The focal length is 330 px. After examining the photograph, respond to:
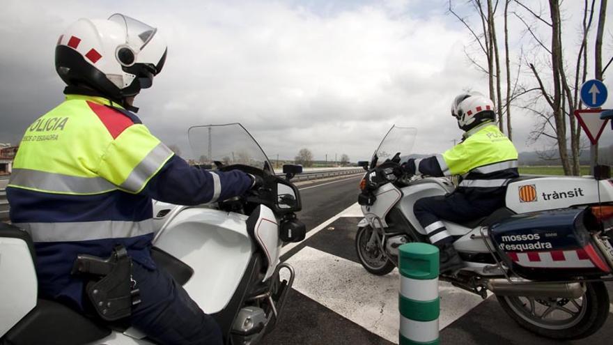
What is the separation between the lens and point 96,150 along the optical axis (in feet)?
4.66

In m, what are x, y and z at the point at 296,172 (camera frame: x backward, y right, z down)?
(-2.62, -0.08, 0.00)

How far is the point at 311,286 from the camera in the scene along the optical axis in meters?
3.90

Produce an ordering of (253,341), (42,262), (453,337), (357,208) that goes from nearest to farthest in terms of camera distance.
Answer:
(42,262) → (253,341) → (453,337) → (357,208)

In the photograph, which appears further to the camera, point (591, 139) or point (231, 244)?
point (591, 139)

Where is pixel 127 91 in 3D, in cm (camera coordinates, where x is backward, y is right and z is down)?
(-175, -95, -43)

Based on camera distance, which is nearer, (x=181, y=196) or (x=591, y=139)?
(x=181, y=196)

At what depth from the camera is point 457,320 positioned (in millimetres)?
3072

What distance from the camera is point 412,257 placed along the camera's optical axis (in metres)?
2.14

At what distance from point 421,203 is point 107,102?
2.98 m

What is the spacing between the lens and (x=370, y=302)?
3.49m

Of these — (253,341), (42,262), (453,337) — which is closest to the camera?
(42,262)

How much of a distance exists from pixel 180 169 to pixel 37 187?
1.85 ft

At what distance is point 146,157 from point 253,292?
4.09ft

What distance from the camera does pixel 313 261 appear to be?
4785 mm

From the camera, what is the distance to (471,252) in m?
3.04

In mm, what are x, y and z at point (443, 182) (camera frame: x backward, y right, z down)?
(-3857, 1594, 114)

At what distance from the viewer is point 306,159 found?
40.3 meters

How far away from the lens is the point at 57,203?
1.38m

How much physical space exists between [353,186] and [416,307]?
62.4 feet

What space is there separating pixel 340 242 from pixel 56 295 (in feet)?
15.9

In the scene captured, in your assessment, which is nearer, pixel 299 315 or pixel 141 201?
pixel 141 201

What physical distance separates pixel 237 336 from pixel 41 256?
122 centimetres
